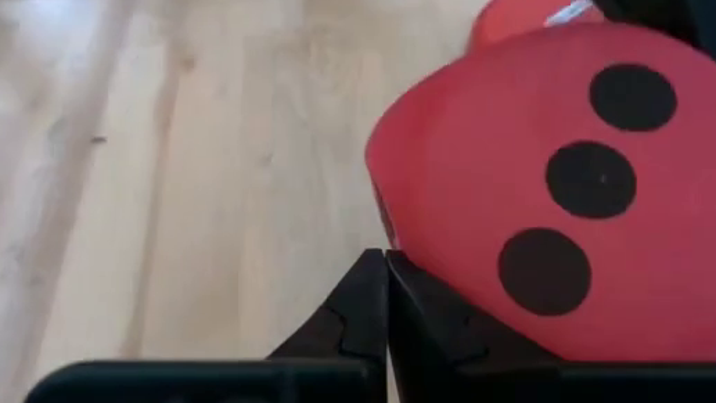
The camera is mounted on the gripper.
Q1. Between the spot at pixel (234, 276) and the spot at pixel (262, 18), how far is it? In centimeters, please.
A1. Estimated: 21.5 cm.

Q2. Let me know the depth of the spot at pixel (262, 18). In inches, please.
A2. Close to 13.6 in.

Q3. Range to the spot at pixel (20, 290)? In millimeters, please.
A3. The camera is 228 mm from the spot at pixel (20, 290).

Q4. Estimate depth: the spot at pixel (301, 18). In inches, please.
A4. Close to 13.5 in.

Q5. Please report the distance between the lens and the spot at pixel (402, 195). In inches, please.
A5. The spot at pixel (402, 195) sits about 4.0 in away.

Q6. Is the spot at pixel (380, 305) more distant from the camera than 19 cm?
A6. No

